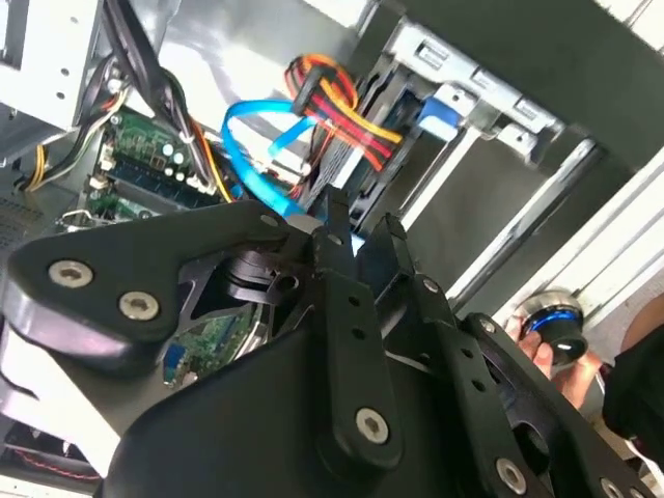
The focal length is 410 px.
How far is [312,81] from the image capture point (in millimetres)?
171

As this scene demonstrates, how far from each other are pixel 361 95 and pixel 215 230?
0.552 ft

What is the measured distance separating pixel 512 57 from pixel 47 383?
0.166 metres

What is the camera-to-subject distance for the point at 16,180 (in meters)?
0.334

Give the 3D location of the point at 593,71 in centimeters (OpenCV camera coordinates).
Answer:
(9.9, -6.6, 15.2)

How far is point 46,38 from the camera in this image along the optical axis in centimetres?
15.3

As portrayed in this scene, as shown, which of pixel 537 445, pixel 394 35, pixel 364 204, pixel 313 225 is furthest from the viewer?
pixel 364 204

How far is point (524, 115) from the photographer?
0.166m

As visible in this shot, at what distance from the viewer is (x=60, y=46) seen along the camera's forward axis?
0.506 feet

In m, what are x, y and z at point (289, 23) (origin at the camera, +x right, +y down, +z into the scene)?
(-0.029, -0.161, 0.295)

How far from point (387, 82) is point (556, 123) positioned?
85 mm

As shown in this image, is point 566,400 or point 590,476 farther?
point 566,400

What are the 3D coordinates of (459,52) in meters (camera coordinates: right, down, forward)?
(0.048, -0.072, 0.151)

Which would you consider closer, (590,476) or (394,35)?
(590,476)

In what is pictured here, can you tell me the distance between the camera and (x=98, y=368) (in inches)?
2.52

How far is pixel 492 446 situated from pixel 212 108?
320 millimetres

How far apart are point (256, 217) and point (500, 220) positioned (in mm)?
157

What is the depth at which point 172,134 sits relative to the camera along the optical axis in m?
0.322

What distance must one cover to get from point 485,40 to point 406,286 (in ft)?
0.312

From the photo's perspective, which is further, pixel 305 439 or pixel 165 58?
pixel 165 58

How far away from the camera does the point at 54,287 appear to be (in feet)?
0.206

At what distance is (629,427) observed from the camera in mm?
628

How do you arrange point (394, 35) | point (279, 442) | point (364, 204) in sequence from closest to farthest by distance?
point (279, 442)
point (394, 35)
point (364, 204)
